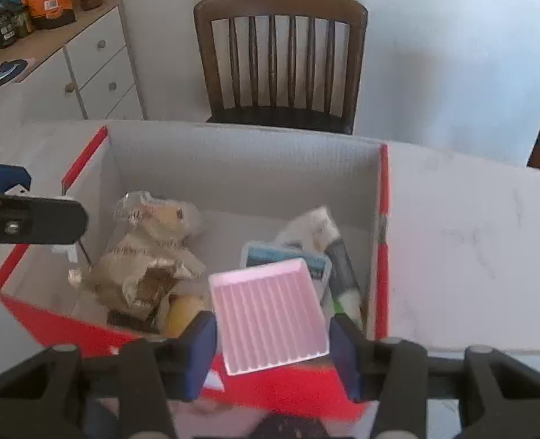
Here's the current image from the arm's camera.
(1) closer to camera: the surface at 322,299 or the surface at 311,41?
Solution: It's the surface at 322,299.
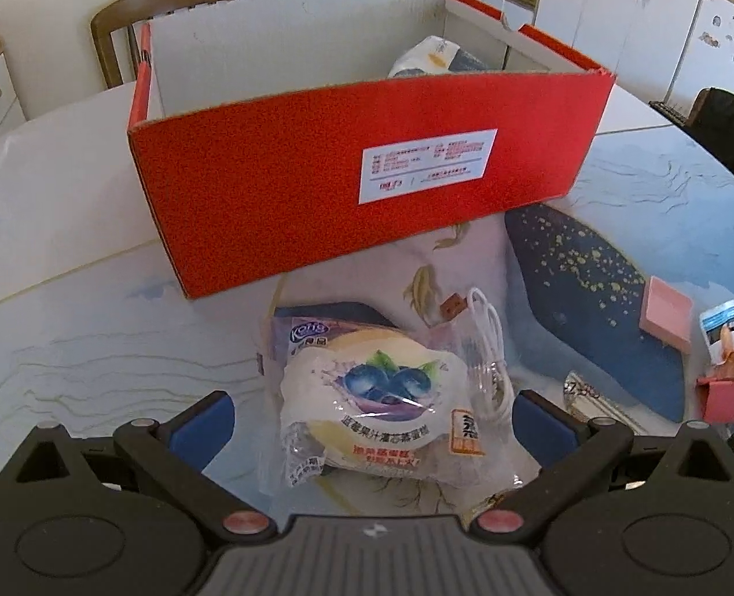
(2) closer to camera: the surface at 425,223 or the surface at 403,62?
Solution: It's the surface at 425,223.
